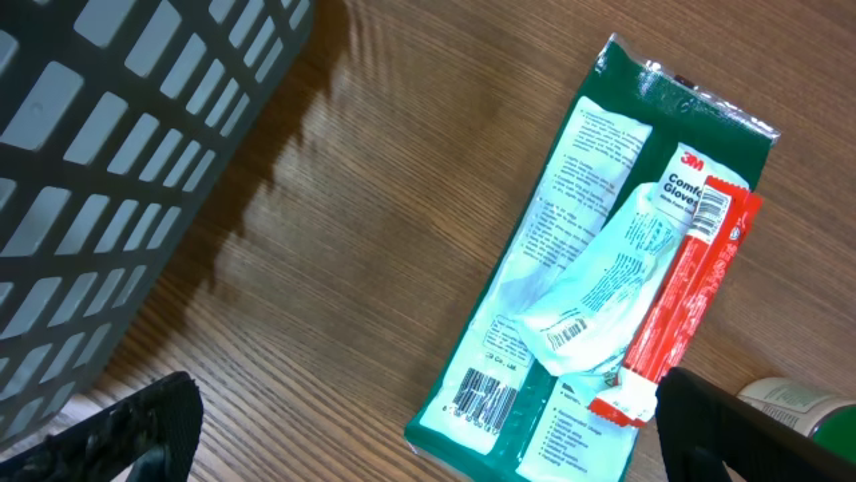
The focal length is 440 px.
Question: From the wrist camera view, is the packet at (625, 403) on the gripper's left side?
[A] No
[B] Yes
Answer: [A] No

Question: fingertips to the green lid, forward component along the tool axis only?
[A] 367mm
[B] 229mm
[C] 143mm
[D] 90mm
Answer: [D] 90mm

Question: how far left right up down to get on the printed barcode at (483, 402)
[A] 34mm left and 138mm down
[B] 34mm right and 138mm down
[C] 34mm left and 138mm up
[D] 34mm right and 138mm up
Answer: [B] 34mm right and 138mm down

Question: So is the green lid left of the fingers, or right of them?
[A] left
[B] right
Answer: [B] right

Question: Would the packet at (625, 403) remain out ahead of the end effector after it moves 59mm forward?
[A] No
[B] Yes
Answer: [B] Yes

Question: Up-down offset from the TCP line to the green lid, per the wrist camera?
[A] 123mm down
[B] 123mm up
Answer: [A] 123mm down

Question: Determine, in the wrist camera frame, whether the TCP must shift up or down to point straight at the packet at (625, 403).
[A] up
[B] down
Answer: [B] down

